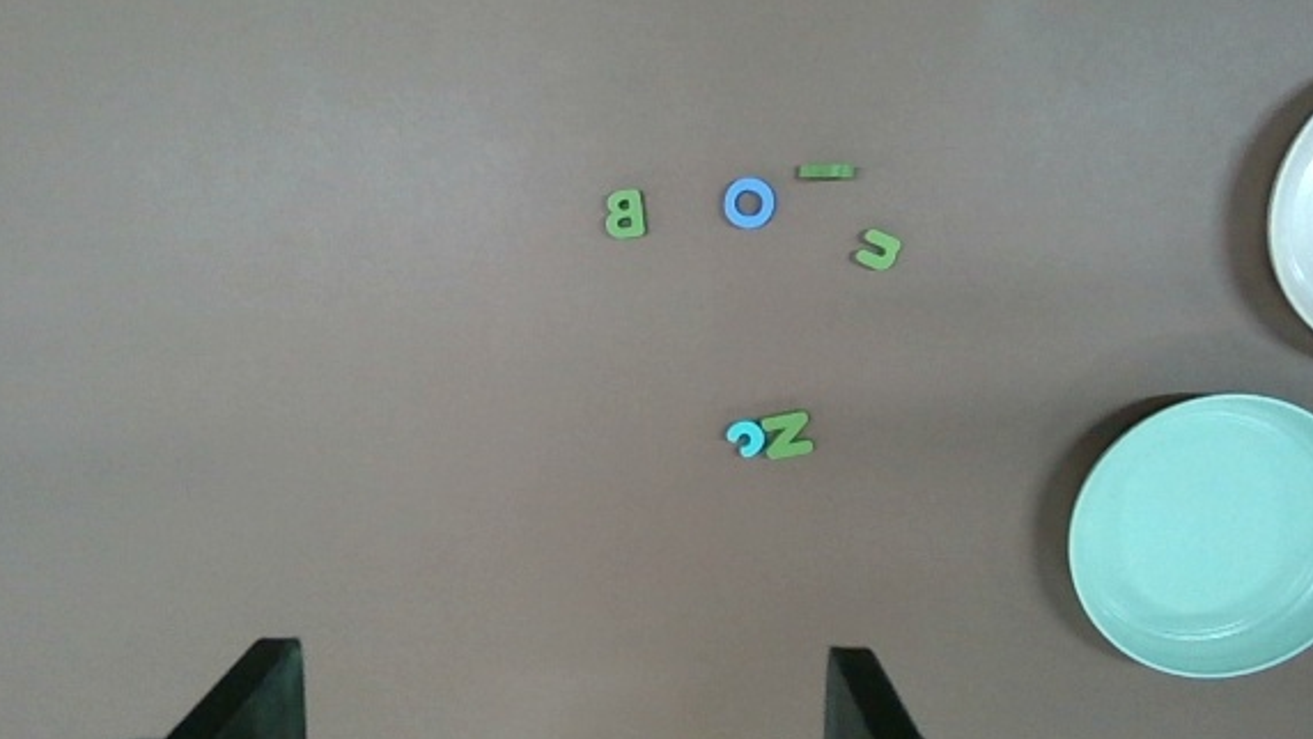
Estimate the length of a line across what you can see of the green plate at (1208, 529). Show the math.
True span ≈ 19.2 cm
Edges: (1209, 398), (1209, 675)
Apparent span = 675 - 398 = 277 px
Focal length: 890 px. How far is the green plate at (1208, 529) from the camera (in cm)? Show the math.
Depth = focal length · true span / apparent span = 890 · 19.2 / 277 = 61.7 cm
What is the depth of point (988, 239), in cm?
59.0
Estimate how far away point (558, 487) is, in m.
0.63
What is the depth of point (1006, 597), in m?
0.63
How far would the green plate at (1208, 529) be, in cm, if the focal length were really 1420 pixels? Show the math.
Depth = focal length · true span / apparent span = 1420 · 19.2 / 277 = 98.4 cm
